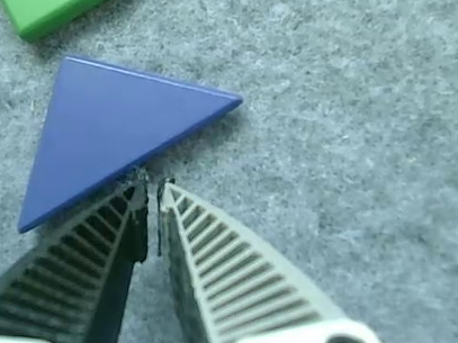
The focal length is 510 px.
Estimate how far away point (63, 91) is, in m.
0.129
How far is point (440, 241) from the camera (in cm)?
12.6
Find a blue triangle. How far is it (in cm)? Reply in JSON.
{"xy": [114, 115], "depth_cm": 12.7}
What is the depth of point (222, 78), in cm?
13.6
